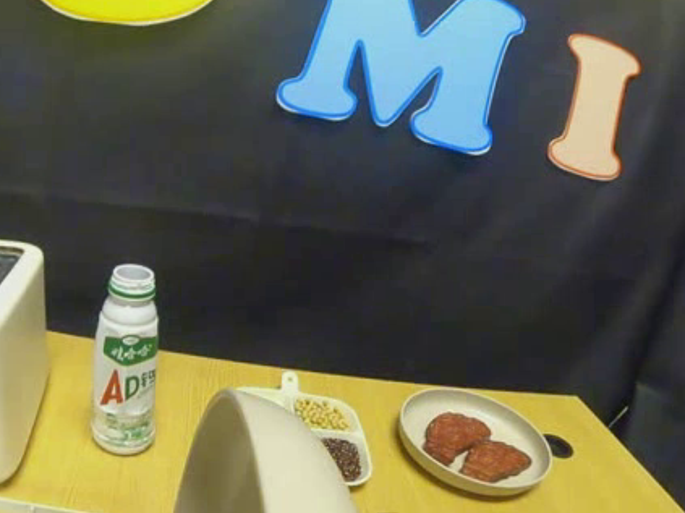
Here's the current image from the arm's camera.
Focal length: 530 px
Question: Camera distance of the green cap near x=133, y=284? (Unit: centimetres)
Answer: That's 39.3 cm.

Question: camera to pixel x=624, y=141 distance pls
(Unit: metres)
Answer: I'd estimate 0.894 m.

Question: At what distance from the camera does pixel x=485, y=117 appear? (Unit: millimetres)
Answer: That's 799 mm.

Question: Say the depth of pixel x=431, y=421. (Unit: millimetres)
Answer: 587 mm or so.

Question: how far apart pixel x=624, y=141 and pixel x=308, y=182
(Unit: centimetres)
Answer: 61.6 cm

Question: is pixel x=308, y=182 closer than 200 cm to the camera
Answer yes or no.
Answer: Yes

